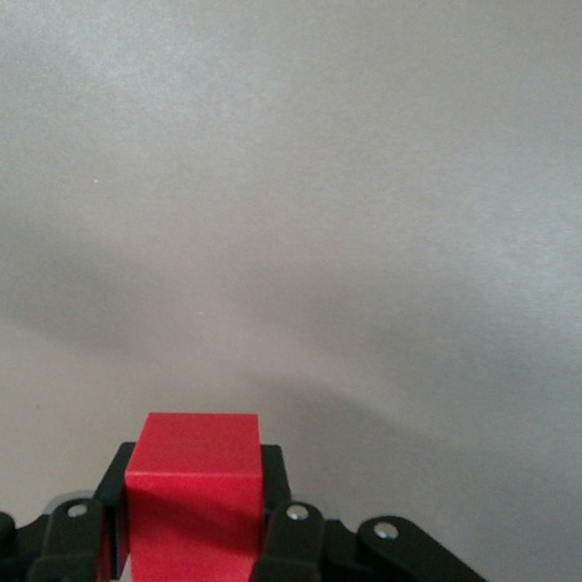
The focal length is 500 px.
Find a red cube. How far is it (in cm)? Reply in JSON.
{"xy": [194, 479], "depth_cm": 12.4}
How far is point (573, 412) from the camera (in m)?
0.240
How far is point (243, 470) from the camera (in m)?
0.126
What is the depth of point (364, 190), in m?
0.227
